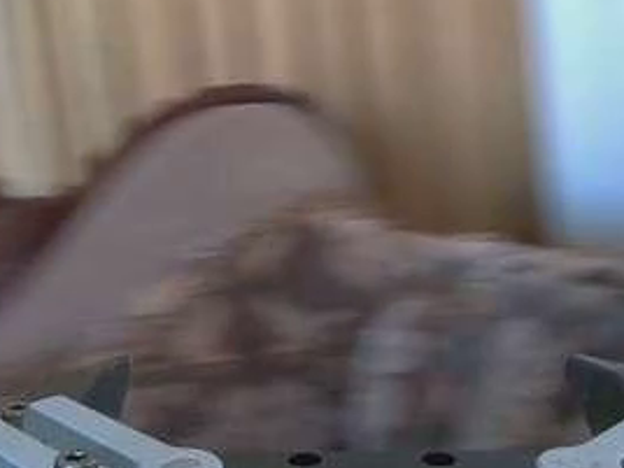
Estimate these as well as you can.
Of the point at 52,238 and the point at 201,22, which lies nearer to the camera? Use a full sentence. Of the point at 201,22 and the point at 52,238, the one nearer the lens is the point at 52,238.
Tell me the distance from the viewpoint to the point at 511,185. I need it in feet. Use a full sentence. The point at 511,185 has a depth from the camera of 8 ft.
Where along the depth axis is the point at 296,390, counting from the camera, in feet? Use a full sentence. From where the picture was taken, the point at 296,390 is about 4 ft away.
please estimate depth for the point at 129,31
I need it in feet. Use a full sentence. The camera is separated from the point at 129,31 by 6 ft.
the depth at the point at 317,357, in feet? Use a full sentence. The point at 317,357 sits 4 ft from the camera.
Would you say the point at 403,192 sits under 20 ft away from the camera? yep
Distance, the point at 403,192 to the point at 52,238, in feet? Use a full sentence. The Euclidean distance from the point at 403,192 to the point at 52,238 measures 3 ft.
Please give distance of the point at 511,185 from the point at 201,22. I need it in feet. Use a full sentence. The point at 511,185 and the point at 201,22 are 3 ft apart.
